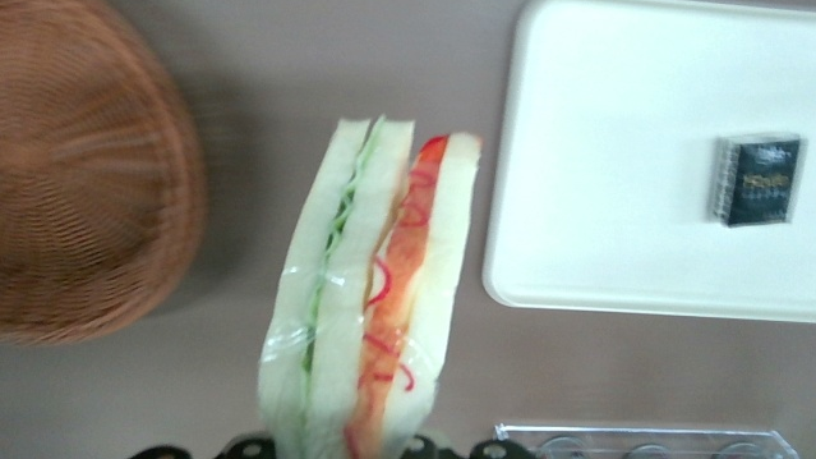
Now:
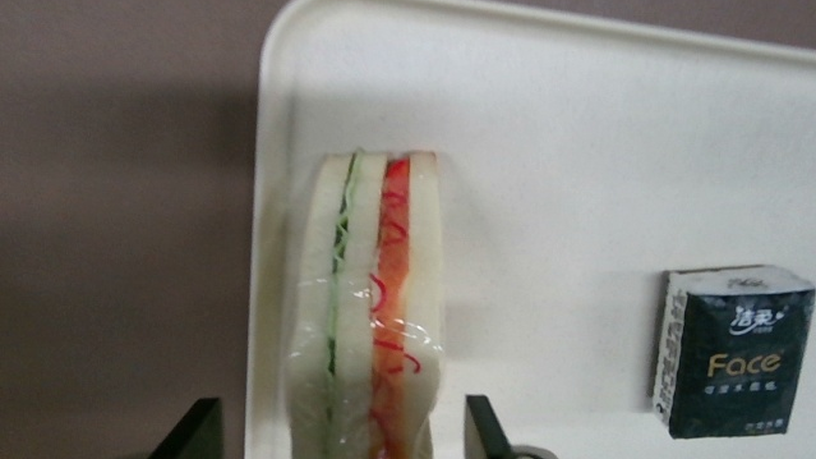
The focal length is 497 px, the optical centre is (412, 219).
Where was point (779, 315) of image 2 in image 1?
[788, 153]
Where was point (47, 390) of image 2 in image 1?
hidden
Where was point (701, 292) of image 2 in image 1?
[745, 143]
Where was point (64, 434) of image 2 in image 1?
hidden
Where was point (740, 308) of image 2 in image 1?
[766, 150]
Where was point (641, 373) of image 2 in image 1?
[709, 199]
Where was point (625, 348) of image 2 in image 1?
[700, 184]
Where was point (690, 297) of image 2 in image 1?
[739, 147]
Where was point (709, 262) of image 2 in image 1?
[747, 131]
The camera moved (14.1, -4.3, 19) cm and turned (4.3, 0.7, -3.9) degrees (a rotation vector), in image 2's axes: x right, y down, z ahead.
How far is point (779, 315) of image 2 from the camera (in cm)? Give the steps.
In image 1: (788, 153)
Lens distortion: small
Corrected for the turn = (788, 153) rotated by (-4.3, -0.7, 3.9) degrees = (779, 216)
Disparity in y = 216 - 315 = -99 px
Pixels from centre = 216 - 219 = -3 px
Depth = (focal length * move down - pixels from centre * move ahead) / disparity = (497 * (-4.3) - (-3) * 19) / (-99) = (-2137.1 - (-57)) / (-99) = -2080.1 / (-99) = 21.0 cm
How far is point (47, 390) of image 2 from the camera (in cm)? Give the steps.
In image 1: hidden, so can't triangulate
Depth ~ 23.9 cm
